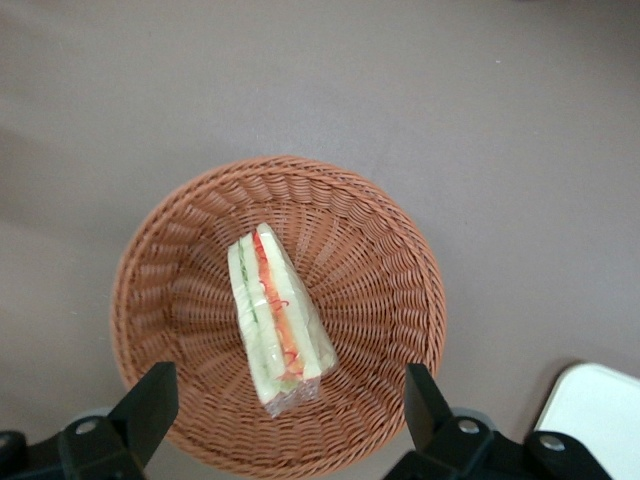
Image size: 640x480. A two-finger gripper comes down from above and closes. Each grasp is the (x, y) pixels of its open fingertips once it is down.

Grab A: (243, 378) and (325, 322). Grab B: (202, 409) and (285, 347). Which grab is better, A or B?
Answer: A

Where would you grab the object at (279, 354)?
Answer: [[242, 381], [325, 318]]

